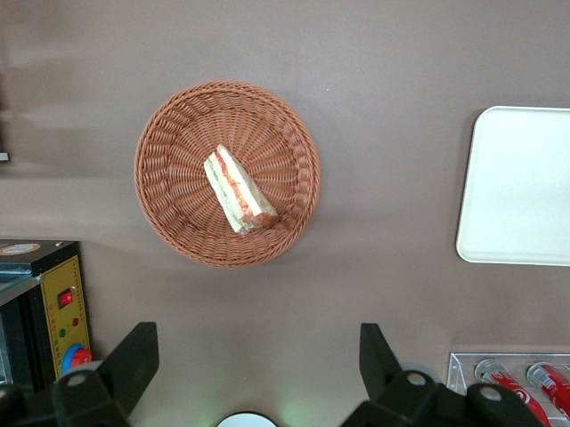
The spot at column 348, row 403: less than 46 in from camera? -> Yes
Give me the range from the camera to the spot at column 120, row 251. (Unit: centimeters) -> About 62.6 cm
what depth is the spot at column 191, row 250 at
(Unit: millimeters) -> About 574 mm
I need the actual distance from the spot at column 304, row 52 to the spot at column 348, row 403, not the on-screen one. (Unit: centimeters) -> About 65.9 cm
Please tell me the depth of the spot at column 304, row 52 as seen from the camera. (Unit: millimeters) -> About 544 mm
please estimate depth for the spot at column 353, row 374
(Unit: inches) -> About 26.6 in
